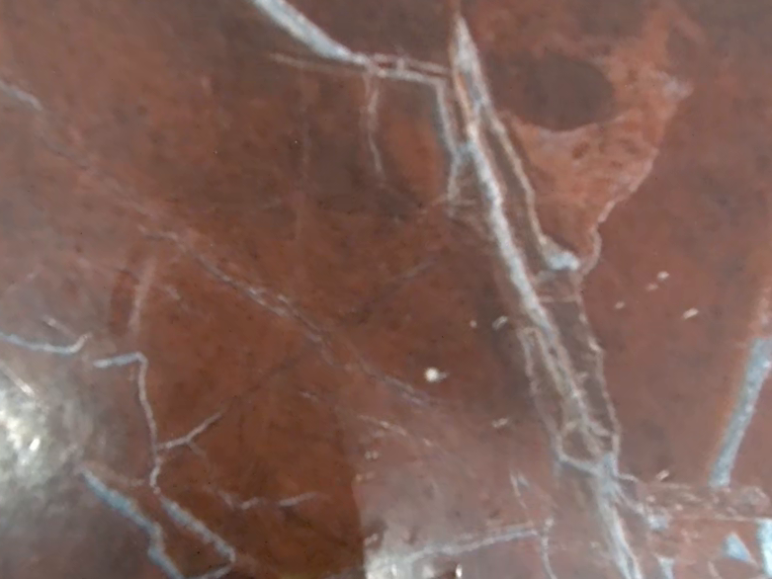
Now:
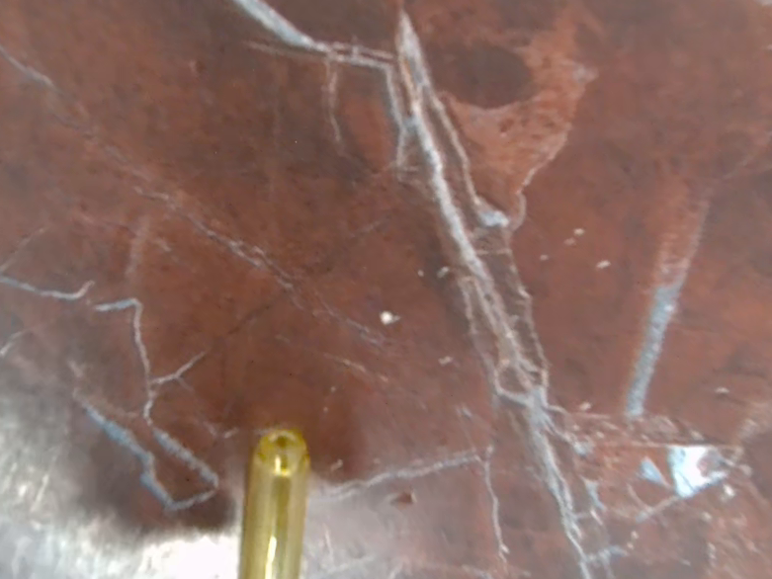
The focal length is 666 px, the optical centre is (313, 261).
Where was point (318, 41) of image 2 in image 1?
[356, 52]
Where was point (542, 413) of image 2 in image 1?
[611, 483]
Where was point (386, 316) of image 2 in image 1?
[431, 373]
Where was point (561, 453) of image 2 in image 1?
[632, 527]
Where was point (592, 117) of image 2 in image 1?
[684, 140]
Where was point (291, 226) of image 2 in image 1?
[321, 270]
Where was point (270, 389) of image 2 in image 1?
[295, 455]
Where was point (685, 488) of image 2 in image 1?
out of view
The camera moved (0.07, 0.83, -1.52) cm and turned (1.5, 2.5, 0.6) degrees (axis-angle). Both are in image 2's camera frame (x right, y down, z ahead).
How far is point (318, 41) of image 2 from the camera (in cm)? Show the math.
In image 1: (356, 52)
Lens distortion: small, but non-square pixels can throw off triangulation
Estimated depth ≈ 9.6 cm
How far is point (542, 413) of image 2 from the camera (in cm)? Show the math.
In image 1: (611, 483)
Lens distortion: small, but non-square pixels can throw off triangulation
Estimated depth ≈ 11.5 cm
